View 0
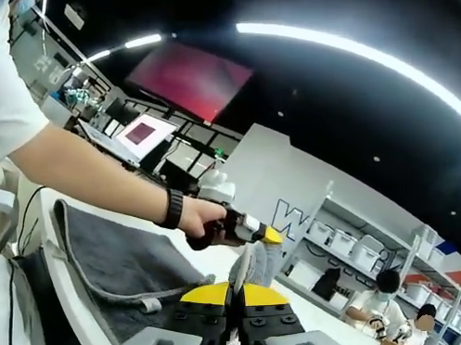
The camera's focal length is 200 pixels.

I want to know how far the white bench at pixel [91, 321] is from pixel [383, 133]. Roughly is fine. 2.7 metres
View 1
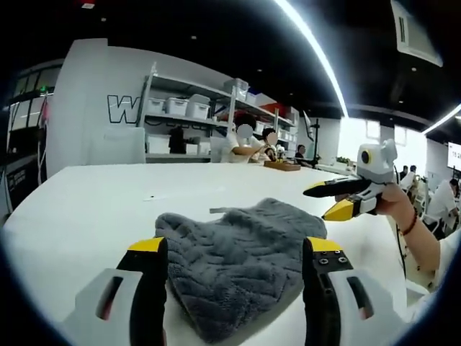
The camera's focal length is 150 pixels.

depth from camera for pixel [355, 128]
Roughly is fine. 3.8 metres
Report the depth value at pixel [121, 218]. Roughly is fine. 0.3 metres
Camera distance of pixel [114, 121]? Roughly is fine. 1.7 metres
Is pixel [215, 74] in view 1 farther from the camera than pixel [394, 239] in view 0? yes
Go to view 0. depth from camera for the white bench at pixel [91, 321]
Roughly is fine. 0.1 metres
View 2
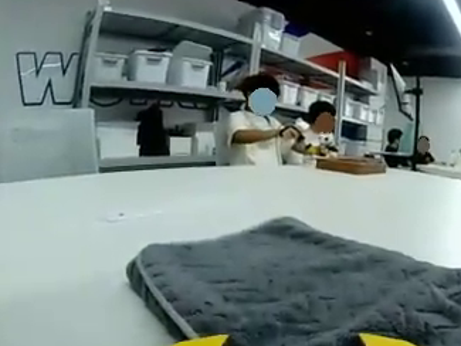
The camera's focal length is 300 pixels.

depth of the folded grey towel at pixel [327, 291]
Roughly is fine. 0.2 metres
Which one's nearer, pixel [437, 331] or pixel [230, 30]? pixel [437, 331]
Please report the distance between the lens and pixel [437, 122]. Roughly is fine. 4.4 metres
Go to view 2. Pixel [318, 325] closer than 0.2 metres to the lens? yes
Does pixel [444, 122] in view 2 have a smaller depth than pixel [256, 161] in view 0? no
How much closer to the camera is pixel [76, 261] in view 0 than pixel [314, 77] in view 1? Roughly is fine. 2.3 metres
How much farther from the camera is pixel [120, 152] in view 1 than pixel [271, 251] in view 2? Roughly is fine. 0.7 metres
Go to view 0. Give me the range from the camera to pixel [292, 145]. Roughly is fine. 3.3 metres
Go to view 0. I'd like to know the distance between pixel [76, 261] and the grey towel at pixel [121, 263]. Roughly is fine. 0.1 metres
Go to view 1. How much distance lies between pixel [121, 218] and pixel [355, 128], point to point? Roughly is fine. 6.0 metres
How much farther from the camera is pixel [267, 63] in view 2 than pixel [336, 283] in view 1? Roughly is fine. 3.2 metres
